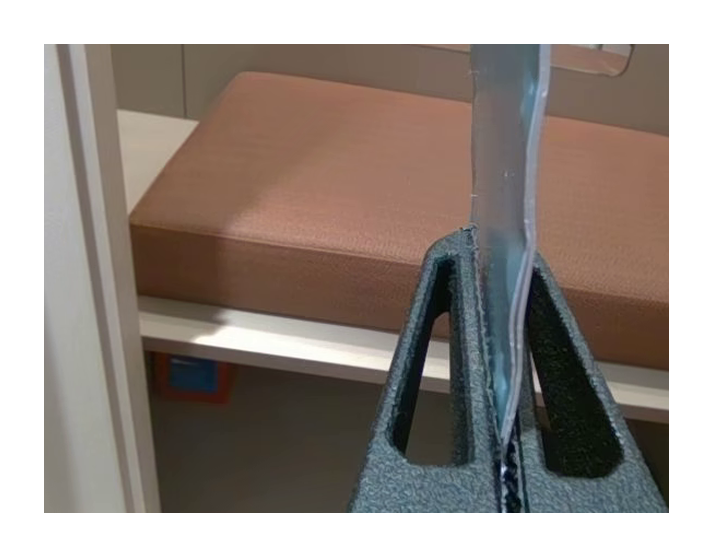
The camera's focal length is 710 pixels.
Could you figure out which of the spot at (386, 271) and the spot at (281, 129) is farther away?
spot at (281, 129)
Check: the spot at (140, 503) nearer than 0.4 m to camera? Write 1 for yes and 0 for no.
0
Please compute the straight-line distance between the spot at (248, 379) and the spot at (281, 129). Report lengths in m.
0.428
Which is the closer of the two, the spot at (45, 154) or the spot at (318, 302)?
spot at (45, 154)
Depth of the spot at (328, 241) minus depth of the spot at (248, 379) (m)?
-0.445
